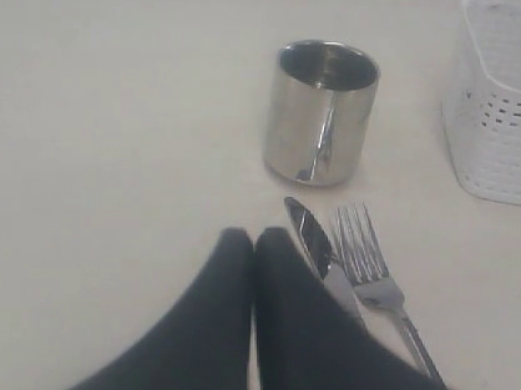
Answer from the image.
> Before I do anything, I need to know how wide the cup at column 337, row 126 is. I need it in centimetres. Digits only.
6.4
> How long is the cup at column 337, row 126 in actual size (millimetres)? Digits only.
97
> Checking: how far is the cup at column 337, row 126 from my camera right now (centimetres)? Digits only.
38.5
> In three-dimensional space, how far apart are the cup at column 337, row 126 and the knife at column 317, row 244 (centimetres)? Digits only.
7.4
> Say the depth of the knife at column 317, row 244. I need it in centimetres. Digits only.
36.9
